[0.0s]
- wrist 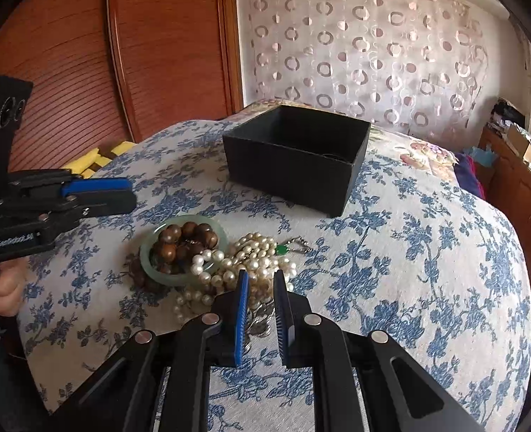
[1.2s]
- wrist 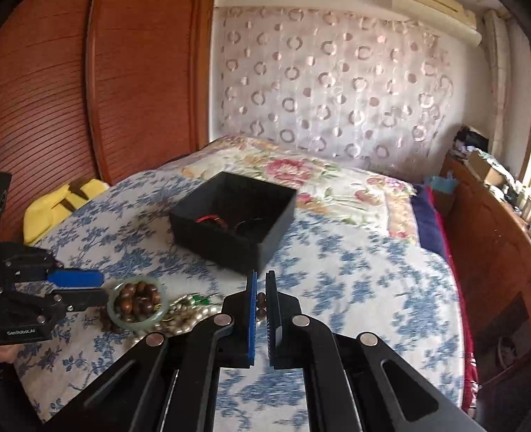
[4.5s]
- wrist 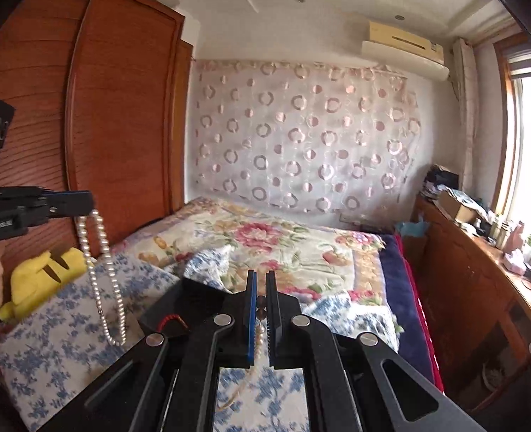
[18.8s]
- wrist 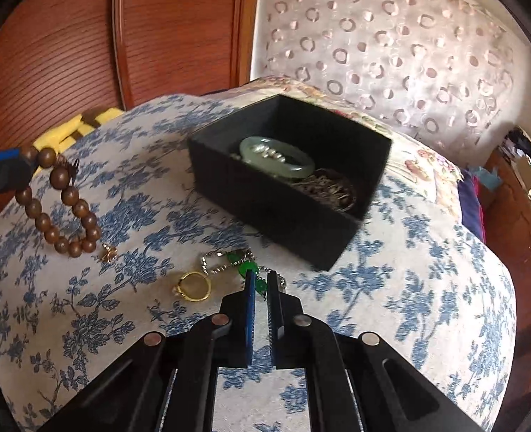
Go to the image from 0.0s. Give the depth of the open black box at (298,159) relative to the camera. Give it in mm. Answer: Relative to the camera, the open black box at (298,159) sits at a depth of 176 millimeters.
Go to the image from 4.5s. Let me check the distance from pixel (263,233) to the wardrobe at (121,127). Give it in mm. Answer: Between pixel (263,233) and the wardrobe at (121,127), the distance is 1010 millimeters.
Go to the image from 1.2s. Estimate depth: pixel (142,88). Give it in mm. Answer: Looking through the camera, pixel (142,88) is about 820 millimeters away.
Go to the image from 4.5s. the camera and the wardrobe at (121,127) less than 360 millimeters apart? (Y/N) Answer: N
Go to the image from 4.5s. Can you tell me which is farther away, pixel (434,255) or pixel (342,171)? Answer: Between pixel (342,171) and pixel (434,255), the one that lies farther from the camera is pixel (342,171).
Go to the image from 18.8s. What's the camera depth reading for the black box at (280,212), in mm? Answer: The estimated depth of the black box at (280,212) from the camera is 131 millimeters.
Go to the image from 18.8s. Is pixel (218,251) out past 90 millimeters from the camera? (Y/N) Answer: Y
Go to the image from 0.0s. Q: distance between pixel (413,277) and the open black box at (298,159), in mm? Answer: The actual distance between pixel (413,277) and the open black box at (298,159) is close to 137 millimeters.
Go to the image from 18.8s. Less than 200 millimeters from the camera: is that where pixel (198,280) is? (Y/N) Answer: Y
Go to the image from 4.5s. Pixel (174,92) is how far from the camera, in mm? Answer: The distance from the camera to pixel (174,92) is 1177 millimeters.
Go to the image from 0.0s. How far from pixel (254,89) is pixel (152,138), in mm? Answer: Measured point to point, pixel (152,138) and pixel (254,89) are 2091 millimeters apart.
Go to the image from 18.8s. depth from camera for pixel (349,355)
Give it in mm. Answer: In camera coordinates, pixel (349,355) has a depth of 65 millimeters.
